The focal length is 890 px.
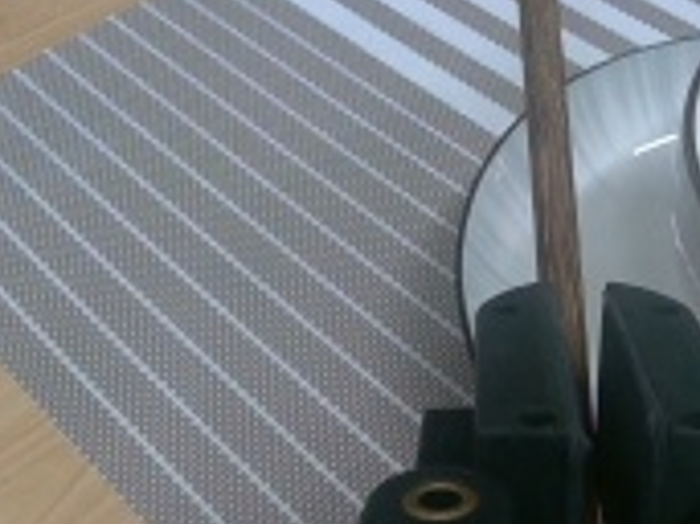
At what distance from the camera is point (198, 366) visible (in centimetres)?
23.9

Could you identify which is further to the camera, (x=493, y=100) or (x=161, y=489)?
(x=493, y=100)

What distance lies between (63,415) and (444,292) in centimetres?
10.2

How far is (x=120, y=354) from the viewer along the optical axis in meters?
0.245

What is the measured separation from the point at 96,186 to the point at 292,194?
0.197ft

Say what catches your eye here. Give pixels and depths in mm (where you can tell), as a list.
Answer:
- thin brown chopstick (550, 149)
- striped placemat (198, 251): 264 mm
- white plate (632, 165): 252 mm

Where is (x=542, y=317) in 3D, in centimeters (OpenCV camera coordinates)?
(2.1, 0.6, 9.6)

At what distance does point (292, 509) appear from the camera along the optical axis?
0.210 metres

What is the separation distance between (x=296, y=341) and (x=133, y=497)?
0.183 feet

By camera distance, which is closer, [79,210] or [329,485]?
[329,485]

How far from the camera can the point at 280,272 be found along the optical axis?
256mm

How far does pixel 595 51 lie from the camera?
0.994 ft

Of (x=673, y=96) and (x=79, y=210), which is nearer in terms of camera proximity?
(x=673, y=96)

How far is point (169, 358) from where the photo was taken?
9.51 inches

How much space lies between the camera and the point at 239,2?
339 mm

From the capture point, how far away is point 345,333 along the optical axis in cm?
24.0

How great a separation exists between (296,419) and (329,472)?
0.017m

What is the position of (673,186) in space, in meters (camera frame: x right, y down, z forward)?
(0.092, -0.022, 0.246)
